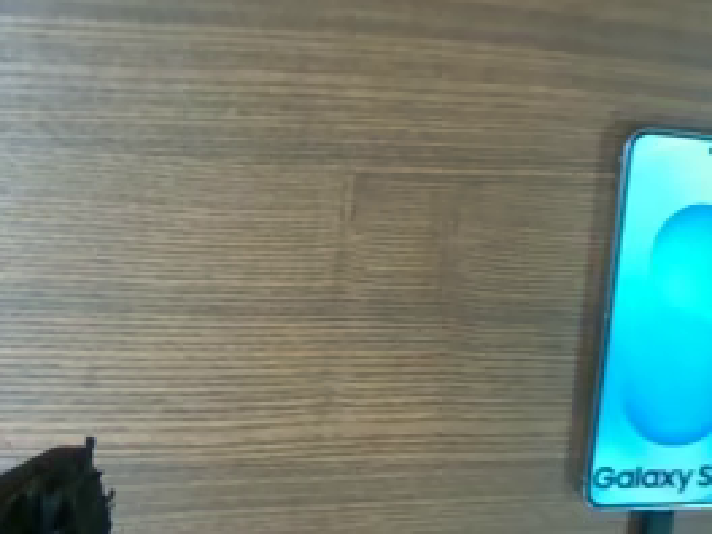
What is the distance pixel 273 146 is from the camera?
0.30 metres

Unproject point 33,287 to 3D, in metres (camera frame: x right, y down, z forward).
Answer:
(-0.099, 0.005, 0.300)

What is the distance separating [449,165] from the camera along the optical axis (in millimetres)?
308

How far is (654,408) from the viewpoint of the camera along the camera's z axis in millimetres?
326

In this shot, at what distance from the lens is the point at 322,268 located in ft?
1.02

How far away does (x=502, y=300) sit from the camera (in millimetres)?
320

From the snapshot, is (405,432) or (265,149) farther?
(405,432)

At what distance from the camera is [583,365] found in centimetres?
32.8

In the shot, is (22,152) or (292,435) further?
(292,435)

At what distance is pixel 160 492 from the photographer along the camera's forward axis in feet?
1.04

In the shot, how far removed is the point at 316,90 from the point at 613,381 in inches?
5.99

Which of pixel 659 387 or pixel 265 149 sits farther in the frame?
pixel 659 387

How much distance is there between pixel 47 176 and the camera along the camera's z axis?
294 millimetres

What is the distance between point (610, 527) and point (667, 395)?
59 mm

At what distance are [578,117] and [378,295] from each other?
0.317 ft

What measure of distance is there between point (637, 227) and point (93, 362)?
0.628ft

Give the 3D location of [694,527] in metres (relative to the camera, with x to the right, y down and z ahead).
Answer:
(0.138, 0.107, 0.348)

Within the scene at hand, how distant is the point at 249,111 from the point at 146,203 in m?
0.04

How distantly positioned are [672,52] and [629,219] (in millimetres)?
66

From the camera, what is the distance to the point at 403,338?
31.8cm

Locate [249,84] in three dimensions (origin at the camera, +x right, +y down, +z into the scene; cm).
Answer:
(-3.4, -6.0, 29.5)
